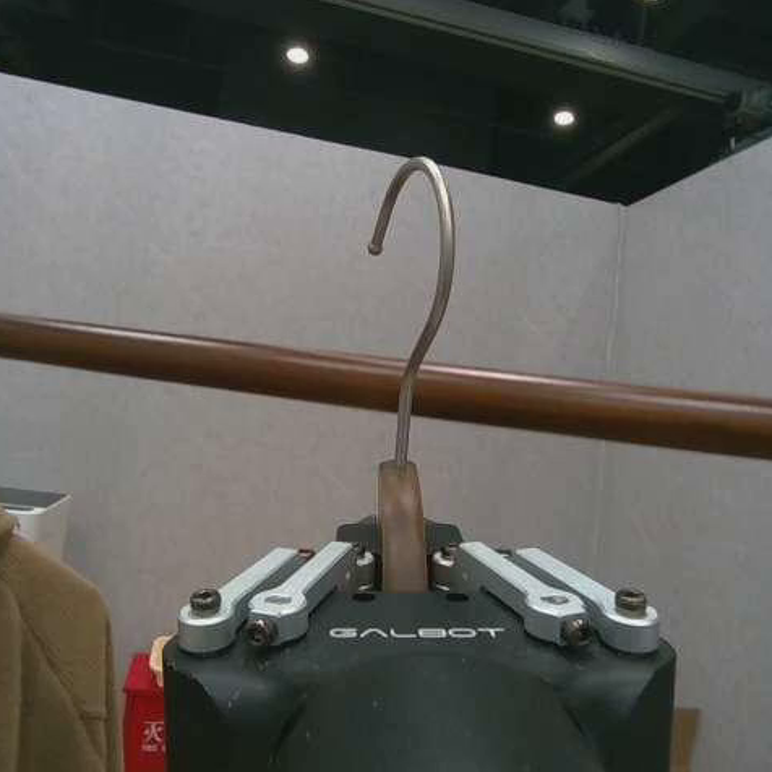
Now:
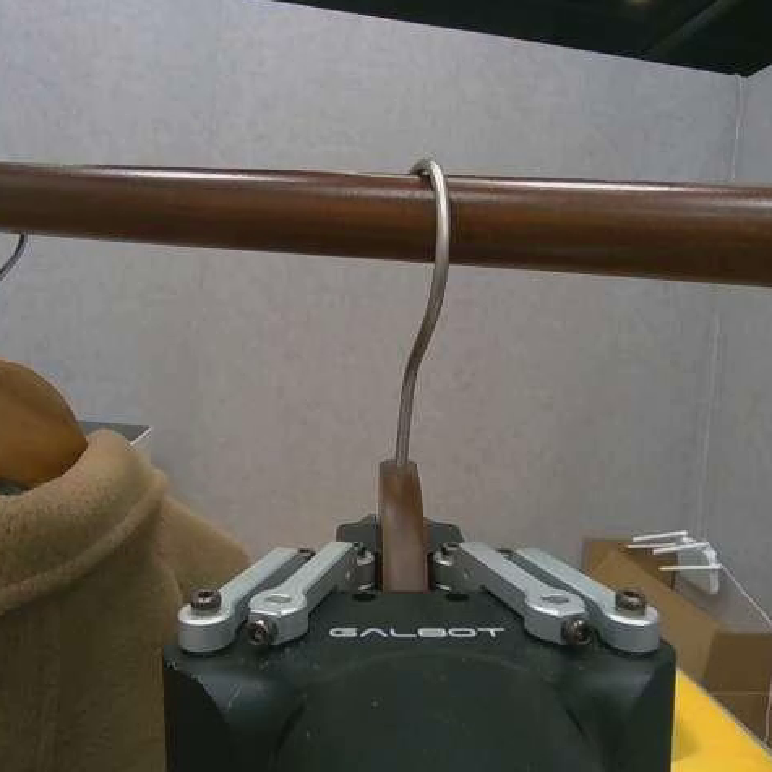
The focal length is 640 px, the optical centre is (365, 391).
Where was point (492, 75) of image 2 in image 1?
[407, 191]
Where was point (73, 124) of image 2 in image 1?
[21, 210]
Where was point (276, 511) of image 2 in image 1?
[189, 584]
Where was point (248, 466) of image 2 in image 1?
[165, 538]
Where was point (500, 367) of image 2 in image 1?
[409, 451]
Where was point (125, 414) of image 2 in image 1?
[40, 482]
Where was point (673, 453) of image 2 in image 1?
[568, 537]
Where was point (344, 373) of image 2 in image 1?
[263, 451]
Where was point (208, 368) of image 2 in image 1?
[131, 442]
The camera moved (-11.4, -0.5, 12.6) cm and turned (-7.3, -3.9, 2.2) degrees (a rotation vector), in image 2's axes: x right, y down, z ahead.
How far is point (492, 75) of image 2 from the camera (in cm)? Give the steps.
In image 1: (407, 191)
Lens distortion: small
Corrected for the turn = (407, 191) rotated by (7.3, 3.9, -2.2) degrees = (445, 93)
Parallax in x = 445 - 492 = -47 px
Pixels from centre = 445 - 365 = 80 px
Depth = (focal length * move right - pixels from centre * move ahead) / parallax = (640 * (-11.4) - 80 * 12.6) / (-47) = (-7296 - 1008) / (-47) = -8304 / (-47) = 176.7 cm
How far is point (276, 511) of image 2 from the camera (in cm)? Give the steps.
In image 1: (189, 584)
Lens distortion: small
Corrected for the turn = (189, 584) rotated by (7.3, 3.9, -2.2) degrees = (245, 501)
Parallax in x = 245 - 276 = -31 px
Pixels from centre = 245 - 365 = -120 px
Depth = (focal length * move right - pixels from centre * move ahead) / parallax = (640 * (-11.4) - (-120) * 12.6) / (-31) = (-7296 - (-1512)) / (-31) = -5784 / (-31) = 186.6 cm
